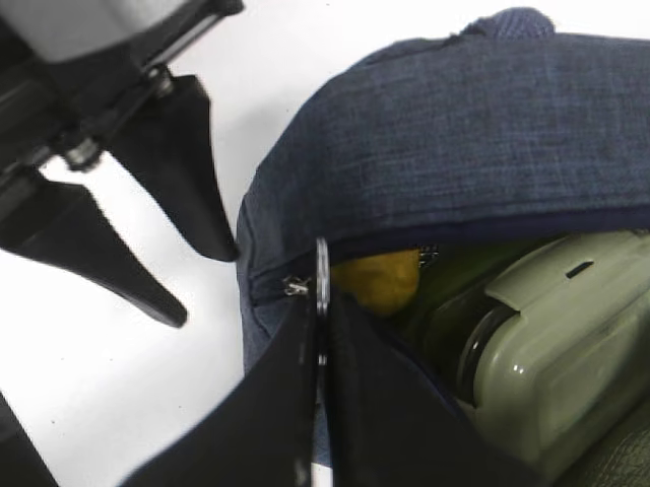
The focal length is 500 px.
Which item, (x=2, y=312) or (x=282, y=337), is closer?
(x=282, y=337)

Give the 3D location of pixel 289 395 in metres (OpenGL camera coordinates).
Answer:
(-0.006, -0.026, -0.076)

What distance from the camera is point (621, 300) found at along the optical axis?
0.21 meters

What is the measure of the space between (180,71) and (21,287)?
6.62 inches

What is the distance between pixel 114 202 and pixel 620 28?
0.43m

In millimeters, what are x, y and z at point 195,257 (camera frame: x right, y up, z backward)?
(-80, -19, -302)

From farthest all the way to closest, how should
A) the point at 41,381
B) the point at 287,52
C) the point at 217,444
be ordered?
1. the point at 287,52
2. the point at 41,381
3. the point at 217,444

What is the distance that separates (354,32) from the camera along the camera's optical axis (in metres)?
0.39

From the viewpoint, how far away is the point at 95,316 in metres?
0.28

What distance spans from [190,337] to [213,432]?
0.23 m

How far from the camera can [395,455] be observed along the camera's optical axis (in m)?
0.06

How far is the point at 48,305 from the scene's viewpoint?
27.8 centimetres

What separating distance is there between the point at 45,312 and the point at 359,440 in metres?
0.27

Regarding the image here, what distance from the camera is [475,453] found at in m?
0.06

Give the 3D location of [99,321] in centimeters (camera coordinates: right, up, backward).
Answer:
(-12.8, -5.4, -28.1)

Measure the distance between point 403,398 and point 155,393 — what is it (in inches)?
9.23

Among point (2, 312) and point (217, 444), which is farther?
point (2, 312)

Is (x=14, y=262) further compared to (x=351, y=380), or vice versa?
(x=14, y=262)

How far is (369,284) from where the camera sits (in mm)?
234

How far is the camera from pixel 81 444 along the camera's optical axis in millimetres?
260

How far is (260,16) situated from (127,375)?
264 millimetres

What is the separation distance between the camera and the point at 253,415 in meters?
0.07

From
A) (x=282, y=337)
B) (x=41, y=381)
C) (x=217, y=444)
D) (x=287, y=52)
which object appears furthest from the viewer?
(x=287, y=52)
